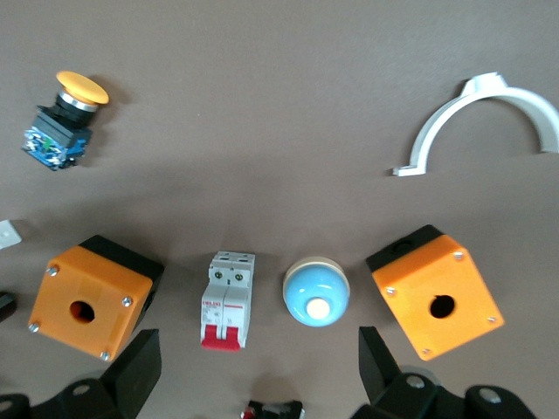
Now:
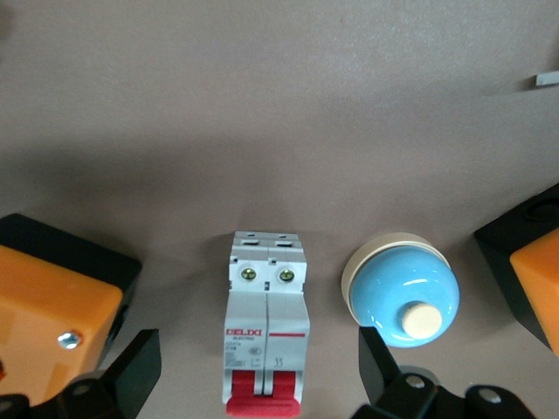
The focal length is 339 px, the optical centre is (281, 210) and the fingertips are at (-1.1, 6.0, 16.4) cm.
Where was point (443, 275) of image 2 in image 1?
[335, 283]
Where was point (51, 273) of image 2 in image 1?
[118, 268]
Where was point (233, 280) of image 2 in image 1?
[210, 278]
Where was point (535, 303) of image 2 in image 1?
[388, 302]
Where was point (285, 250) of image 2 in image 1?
[241, 263]
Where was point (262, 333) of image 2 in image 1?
[221, 304]
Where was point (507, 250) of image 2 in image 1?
[374, 269]
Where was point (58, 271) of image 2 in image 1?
[121, 267]
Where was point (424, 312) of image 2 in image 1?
[318, 303]
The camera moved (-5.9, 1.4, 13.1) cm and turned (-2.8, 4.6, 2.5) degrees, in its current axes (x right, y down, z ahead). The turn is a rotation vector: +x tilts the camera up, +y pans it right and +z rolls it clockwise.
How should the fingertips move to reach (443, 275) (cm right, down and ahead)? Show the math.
Match in image 1: (335, 283)
Lens distortion: small
With the camera's turn undone = (335, 283) rotated by (2.8, -4.6, -2.5) degrees = (310, 263)
Disparity in x = 310 - 443 = -133 px
Pixels from centre = 310 - 281 = 29 px
Depth = (focal length * move right - pixels from centre * move ahead) / disparity = (339 * (-5.9) - 29 * 13.1) / (-133) = (-2000.1 - 379.9) / (-133) = -2380 / (-133) = 17.9 cm
Right of the camera = (x - centre x) * depth / focal length = (443 - 281) * 17.9 / 339 = 8.6 cm
Down from the camera = (y - centre y) * depth / focal length = (275 - 210) * 17.9 / 339 = 3.4 cm
From the fingertips = (right, down, depth) - fingertips = (8.6, 3.4, 17.9) - (-1.1, 6.0, 16.4) = (9.7, -2.6, 1.5) cm
Between the fingers? no
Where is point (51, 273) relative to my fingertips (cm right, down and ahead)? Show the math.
Match in image 1: (118, 268)
Lens distortion: small
With the camera's turn undone = (118, 268) rotated by (2.8, -4.6, -2.5) degrees = (87, 261)
Disparity in x = 87 - 51 = 36 px
Pixels from centre = 87 - 281 = -194 px
Depth = (focal length * move right - pixels from centre * move ahead) / disparity = (339 * (-5.9) - (-194) * 13.1) / 36 = (-2000.1 - (-2541.4)) / 36 = 541.3 / 36 = 15.0 cm
Right of the camera = (x - centre x) * depth / focal length = (51 - 281) * 15.0 / 339 = -10.2 cm
Down from the camera = (y - centre y) * depth / focal length = (273 - 210) * 15.0 / 339 = 2.8 cm
From the fingertips = (right, down, depth) - fingertips = (-10.2, 2.8, 15.0) - (-1.1, 6.0, 16.4) = (-9.1, -3.2, -1.4) cm
Between the fingers? no
